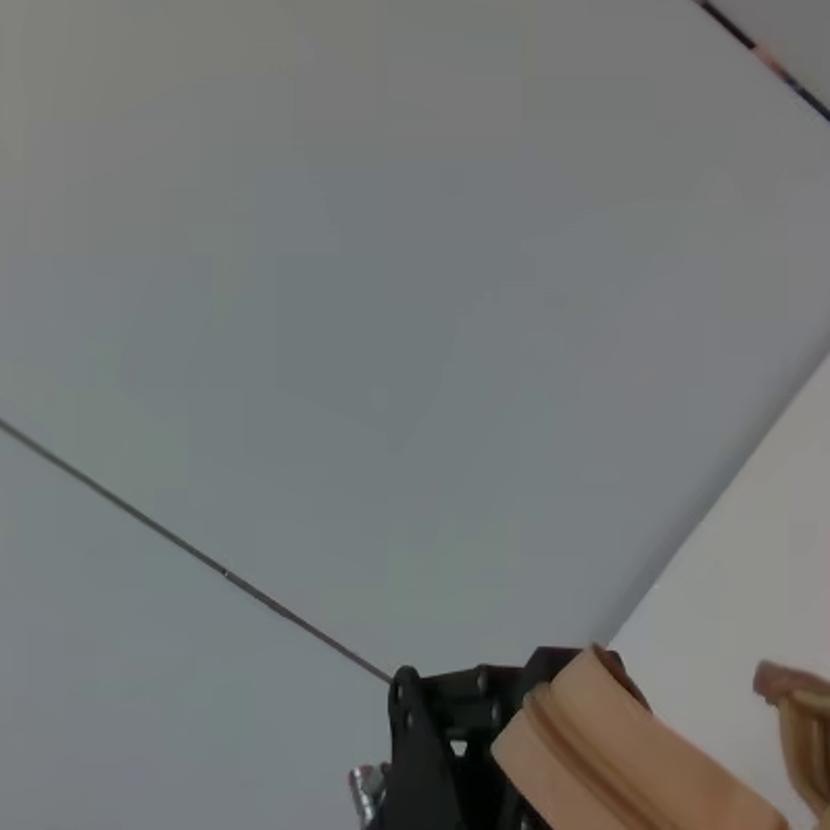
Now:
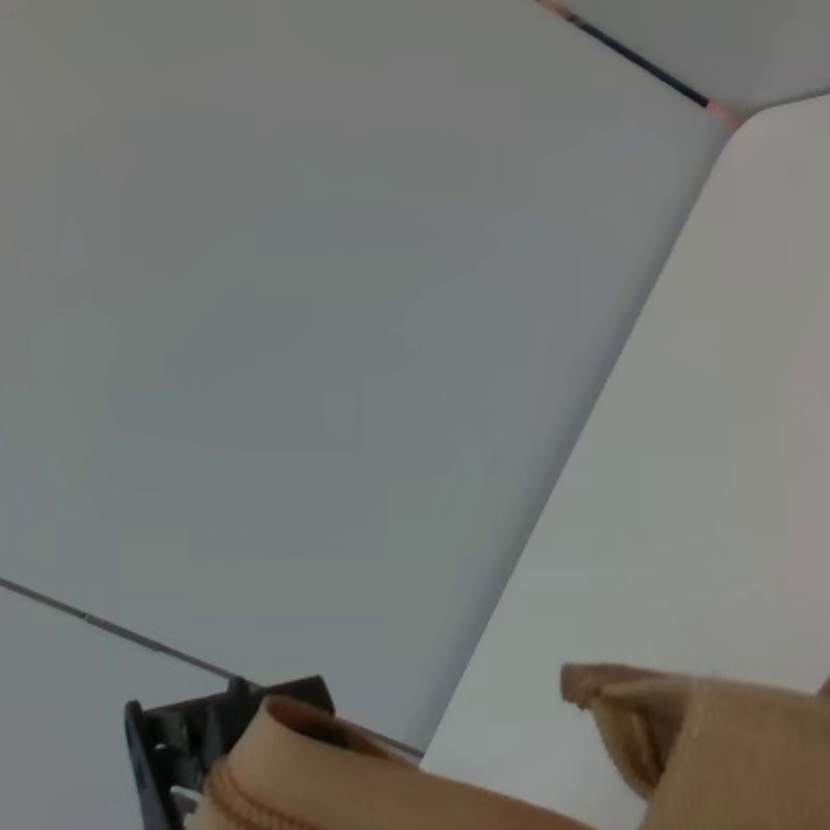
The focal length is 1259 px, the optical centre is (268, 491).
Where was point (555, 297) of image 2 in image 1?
[729, 346]
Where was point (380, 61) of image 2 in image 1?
[601, 94]
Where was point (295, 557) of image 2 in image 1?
[431, 551]
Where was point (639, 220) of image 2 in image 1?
[825, 285]
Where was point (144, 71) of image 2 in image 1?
[377, 71]
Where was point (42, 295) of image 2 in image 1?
[243, 265]
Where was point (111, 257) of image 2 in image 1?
[313, 240]
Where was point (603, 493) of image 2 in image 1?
[744, 543]
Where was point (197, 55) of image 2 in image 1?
[428, 62]
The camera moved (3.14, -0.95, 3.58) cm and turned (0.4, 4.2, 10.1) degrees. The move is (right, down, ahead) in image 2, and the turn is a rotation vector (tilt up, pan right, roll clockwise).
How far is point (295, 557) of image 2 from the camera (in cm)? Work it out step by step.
Match in image 1: (431, 551)
Lens distortion: small
Corrected for the turn = (431, 551) rotated by (-0.4, -4.2, -10.1) degrees = (347, 538)
Shift in x = 347 - 295 = 52 px
Pixels from centre = 347 - 268 = 79 px
Depth = (focal length * move right - pixels from centre * move ahead) / shift = (1259 * 3.14 - 79 * 3.58) / 52 = (3953.26 - 282.82) / 52 = 3670.44 / 52 = 70.6 cm
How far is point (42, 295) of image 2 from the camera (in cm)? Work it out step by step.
Match in image 1: (243, 265)
Lens distortion: small
Corrected for the turn = (243, 265) rotated by (-0.4, -4.2, -10.1) degrees = (112, 289)
Shift in x = 112 - 42 = 70 px
Pixels from centre = 112 - 268 = -156 px
Depth = (focal length * move right - pixels from centre * move ahead) / shift = (1259 * 3.14 - (-156) * 3.58) / 70 = (3953.26 - (-558.48)) / 70 = 4511.74 / 70 = 64.5 cm
